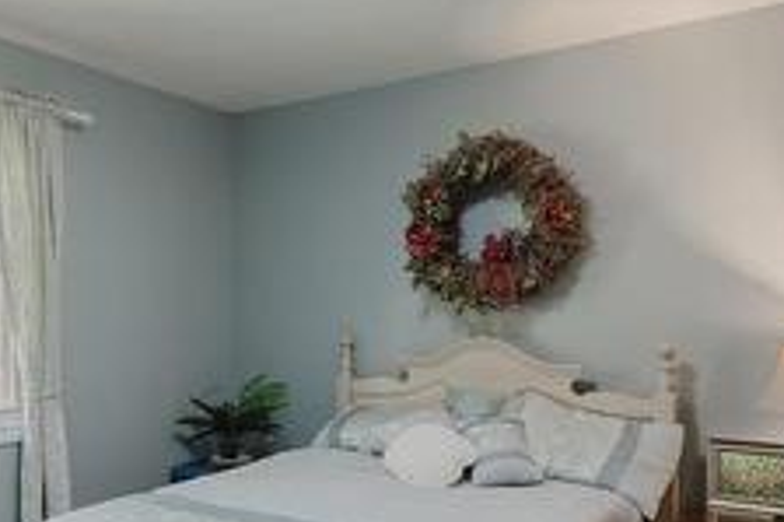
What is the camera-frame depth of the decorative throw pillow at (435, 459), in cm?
285.8
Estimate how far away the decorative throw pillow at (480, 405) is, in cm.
324.4
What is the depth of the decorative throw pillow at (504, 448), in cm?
278.7
